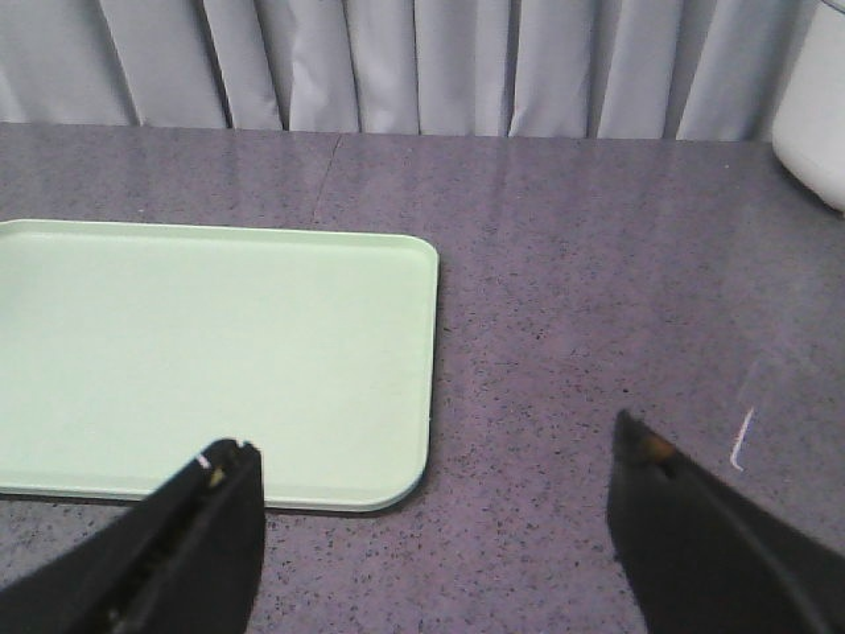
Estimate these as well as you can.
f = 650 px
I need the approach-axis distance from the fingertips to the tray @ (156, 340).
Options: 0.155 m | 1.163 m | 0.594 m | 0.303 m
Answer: 0.303 m
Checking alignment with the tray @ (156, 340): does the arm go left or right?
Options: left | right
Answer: left
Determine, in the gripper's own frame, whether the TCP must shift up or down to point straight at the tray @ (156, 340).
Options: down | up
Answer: down
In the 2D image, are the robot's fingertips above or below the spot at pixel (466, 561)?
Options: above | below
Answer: above
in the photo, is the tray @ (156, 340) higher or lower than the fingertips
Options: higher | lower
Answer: higher
